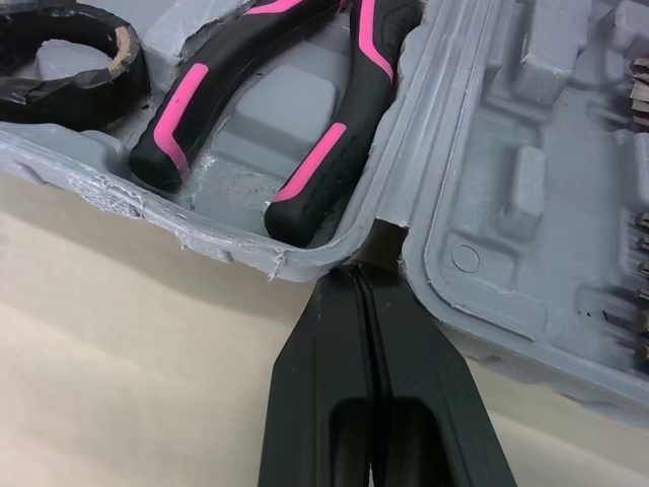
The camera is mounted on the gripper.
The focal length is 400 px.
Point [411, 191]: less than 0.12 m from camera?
Yes.
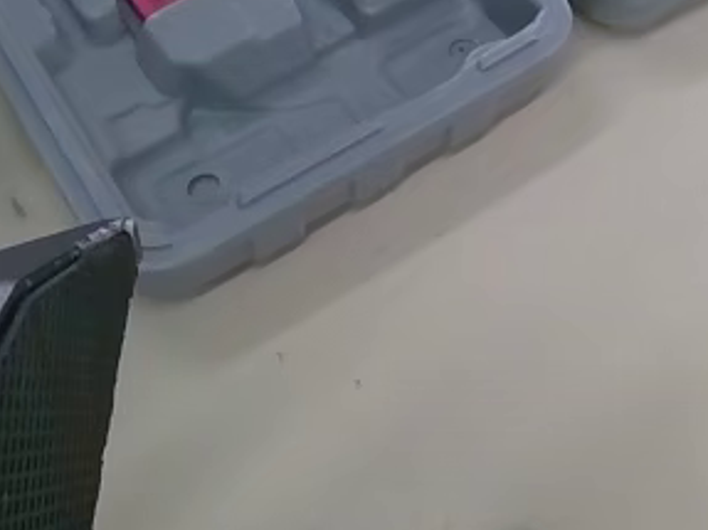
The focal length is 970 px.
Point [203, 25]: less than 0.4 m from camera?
Yes.
